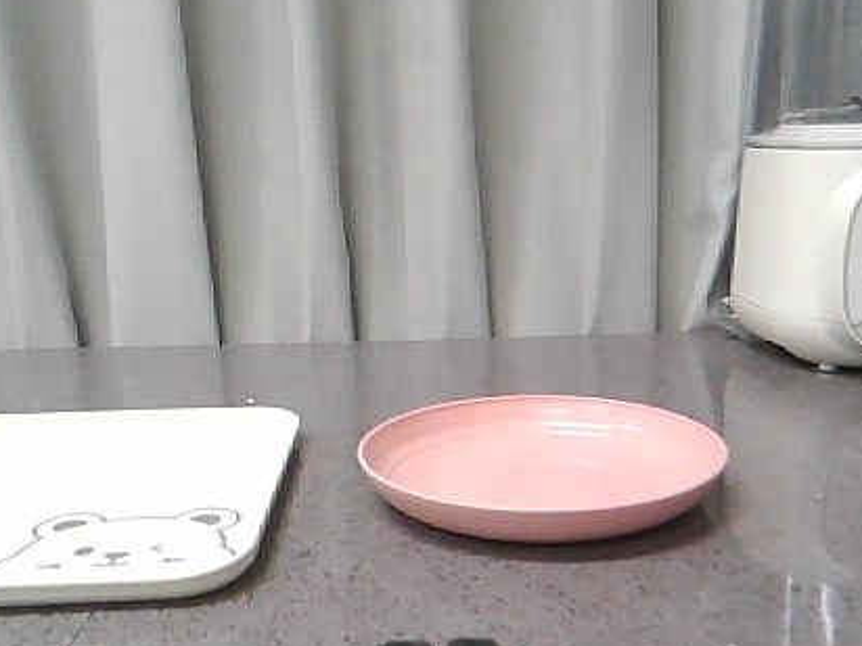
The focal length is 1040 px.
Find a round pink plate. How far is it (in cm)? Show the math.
Location: (532, 469)
Edge pixels: (363, 468), (722, 468)
Apparent size = 722 − 363 = 359 px
True size ≈ 18.6 cm
Depth = focal length × true size ÷ apparent size = 1040 × 18.6 ÷ 359 = 53.9 cm
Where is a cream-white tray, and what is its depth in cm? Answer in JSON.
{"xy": [61, 506], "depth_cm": 55.6}
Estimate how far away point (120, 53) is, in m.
0.881
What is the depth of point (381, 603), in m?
0.446
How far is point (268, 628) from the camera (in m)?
0.430
